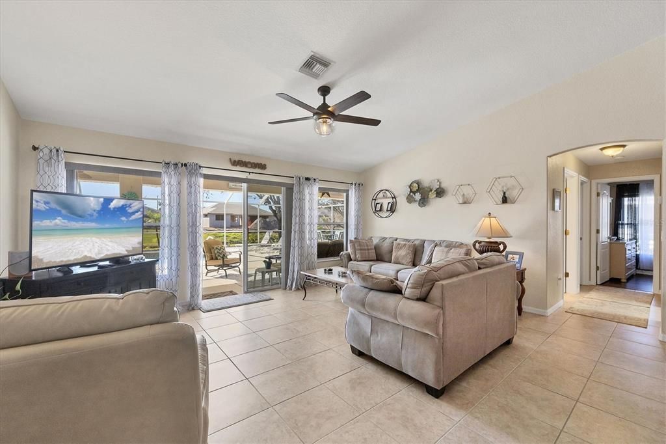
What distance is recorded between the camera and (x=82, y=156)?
3.60m

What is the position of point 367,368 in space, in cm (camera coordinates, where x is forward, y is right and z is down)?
(255, 30, 131)

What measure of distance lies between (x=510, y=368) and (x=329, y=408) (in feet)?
5.55

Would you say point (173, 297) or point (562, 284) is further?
point (562, 284)

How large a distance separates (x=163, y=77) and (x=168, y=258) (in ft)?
7.91

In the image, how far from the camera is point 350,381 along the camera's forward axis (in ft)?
7.67

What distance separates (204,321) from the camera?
379cm

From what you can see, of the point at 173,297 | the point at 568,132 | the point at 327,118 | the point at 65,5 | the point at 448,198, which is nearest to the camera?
the point at 173,297

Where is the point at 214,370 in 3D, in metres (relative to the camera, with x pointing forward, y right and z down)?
(2.53, -1.05, 1.31)

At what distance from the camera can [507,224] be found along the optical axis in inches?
171

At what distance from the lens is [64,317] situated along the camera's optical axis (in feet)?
3.43

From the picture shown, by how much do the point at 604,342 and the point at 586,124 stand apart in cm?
260

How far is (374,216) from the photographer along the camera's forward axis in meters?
6.60

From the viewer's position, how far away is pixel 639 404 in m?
2.04

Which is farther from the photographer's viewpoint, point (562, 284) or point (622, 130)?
point (562, 284)

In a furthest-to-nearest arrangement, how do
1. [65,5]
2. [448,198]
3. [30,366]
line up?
1. [448,198]
2. [65,5]
3. [30,366]

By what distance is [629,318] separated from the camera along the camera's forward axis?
12.3 feet

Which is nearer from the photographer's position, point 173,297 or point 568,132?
point 173,297

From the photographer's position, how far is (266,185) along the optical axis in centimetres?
539

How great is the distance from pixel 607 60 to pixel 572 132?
0.83 meters

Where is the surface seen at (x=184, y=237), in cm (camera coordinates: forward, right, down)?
(433, -226, 24)

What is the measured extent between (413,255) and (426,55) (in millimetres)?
3369

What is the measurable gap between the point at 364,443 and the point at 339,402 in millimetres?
416
